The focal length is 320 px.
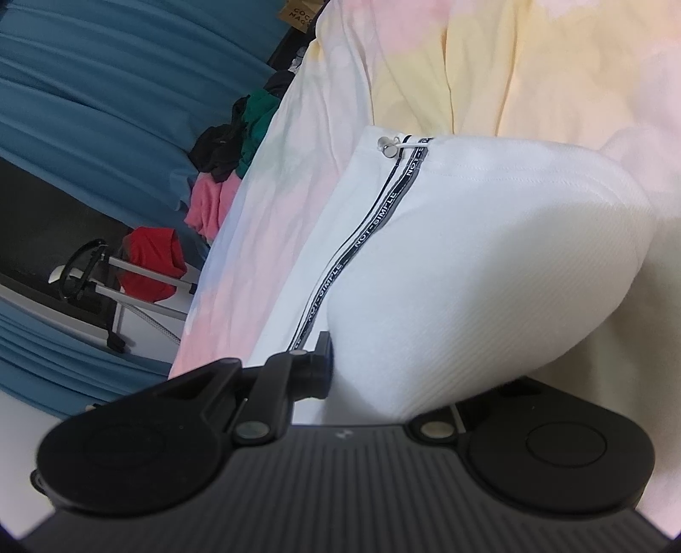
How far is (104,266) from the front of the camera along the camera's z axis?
102.5 cm

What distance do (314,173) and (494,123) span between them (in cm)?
20.6

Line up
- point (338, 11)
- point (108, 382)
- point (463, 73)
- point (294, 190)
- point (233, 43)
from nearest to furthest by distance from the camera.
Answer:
point (463, 73)
point (294, 190)
point (338, 11)
point (233, 43)
point (108, 382)

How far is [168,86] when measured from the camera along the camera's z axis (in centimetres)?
116.6

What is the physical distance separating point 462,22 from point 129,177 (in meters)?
1.526

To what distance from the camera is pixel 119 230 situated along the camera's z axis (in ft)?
4.469

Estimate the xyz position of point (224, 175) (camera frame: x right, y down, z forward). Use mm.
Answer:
(-488, -362, 1188)

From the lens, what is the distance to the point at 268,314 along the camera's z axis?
12.26 inches

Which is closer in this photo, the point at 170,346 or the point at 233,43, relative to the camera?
the point at 233,43

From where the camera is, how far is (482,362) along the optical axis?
2.57 inches

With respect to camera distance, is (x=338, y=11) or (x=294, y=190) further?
(x=338, y=11)

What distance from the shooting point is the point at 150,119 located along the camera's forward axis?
46.78 inches

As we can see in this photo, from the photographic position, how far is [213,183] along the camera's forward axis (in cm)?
122.7

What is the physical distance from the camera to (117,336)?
1.472m

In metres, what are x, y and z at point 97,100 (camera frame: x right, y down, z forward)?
(-1.184, -0.787, 1.007)

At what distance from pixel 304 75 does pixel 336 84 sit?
12.7cm

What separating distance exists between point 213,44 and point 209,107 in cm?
33.2

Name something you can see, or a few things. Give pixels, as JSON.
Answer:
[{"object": "drawstring toggle", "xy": [389, 146]}]
